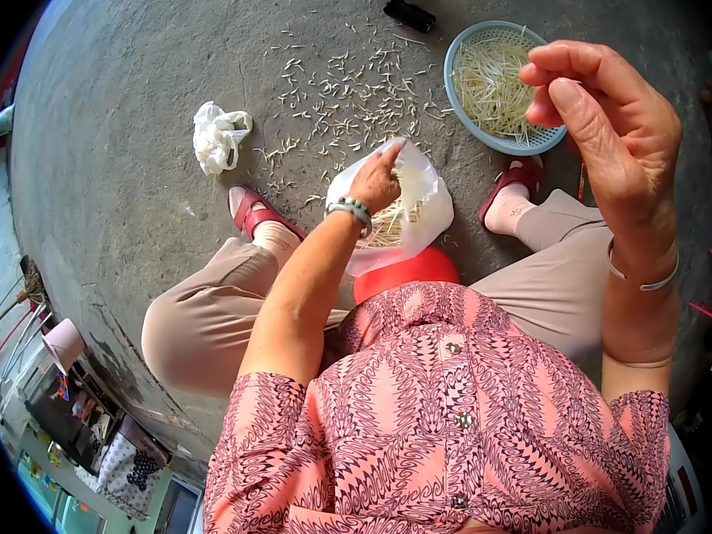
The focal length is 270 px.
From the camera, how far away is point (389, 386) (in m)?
0.185

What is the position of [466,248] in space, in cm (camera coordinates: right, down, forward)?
(26.6, -4.5, 62.7)

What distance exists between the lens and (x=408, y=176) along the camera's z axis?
1.579 ft

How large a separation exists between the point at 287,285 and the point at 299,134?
0.425m

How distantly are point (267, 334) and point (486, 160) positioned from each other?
1.872 ft

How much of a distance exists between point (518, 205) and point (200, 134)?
0.752 metres

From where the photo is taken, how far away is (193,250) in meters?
0.738

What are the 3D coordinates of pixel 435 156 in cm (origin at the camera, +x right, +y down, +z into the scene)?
(17.1, -24.4, 54.9)

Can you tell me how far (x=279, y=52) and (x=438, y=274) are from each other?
2.082 ft

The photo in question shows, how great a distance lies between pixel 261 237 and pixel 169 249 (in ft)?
1.531

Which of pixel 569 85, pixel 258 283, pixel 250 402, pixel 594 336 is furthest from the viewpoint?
pixel 258 283

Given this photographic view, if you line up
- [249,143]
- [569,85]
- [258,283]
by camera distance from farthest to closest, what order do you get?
[249,143] → [258,283] → [569,85]

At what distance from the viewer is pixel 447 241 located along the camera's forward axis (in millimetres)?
618

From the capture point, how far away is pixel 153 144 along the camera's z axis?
0.599 metres

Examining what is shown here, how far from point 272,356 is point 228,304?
0.412 ft

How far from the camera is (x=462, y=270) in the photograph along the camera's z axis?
652 mm

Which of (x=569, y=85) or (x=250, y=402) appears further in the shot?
(x=250, y=402)

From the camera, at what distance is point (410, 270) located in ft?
1.830

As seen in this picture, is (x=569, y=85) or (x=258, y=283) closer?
(x=569, y=85)

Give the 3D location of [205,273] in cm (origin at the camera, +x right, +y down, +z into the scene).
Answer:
(-20.5, 1.0, 33.1)

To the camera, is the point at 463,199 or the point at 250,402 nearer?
the point at 250,402

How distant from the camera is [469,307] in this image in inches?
12.12

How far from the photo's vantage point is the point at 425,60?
1.485 feet
